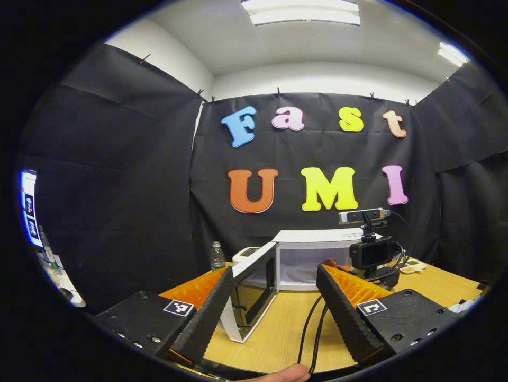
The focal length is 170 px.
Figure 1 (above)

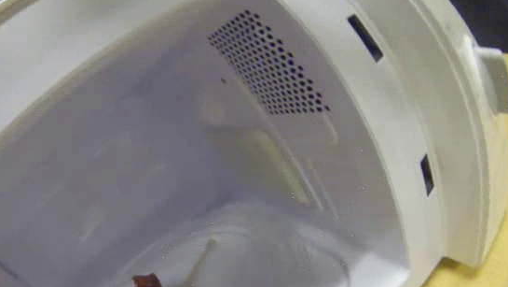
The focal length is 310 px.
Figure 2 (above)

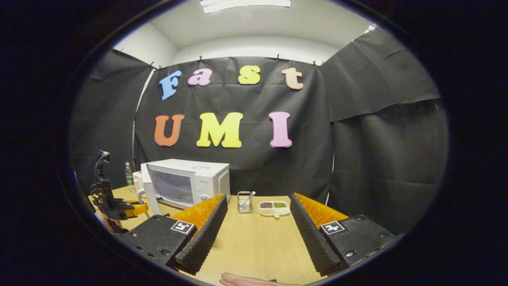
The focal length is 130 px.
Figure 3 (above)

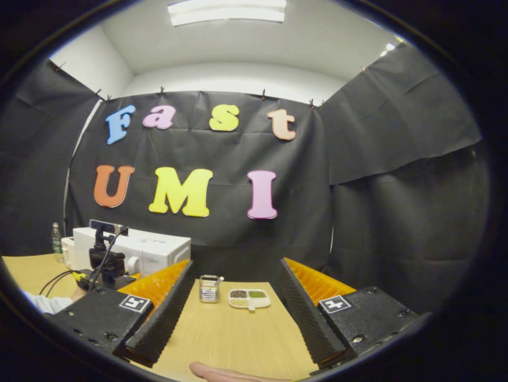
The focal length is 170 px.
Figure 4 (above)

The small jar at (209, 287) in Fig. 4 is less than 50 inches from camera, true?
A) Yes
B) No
A
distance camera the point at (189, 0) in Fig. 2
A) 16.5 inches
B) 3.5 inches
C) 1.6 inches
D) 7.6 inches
B
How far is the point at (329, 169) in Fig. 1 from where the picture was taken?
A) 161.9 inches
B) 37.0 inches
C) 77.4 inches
B
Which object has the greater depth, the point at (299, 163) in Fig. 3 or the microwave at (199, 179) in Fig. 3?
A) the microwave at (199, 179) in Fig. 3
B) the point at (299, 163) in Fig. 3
B
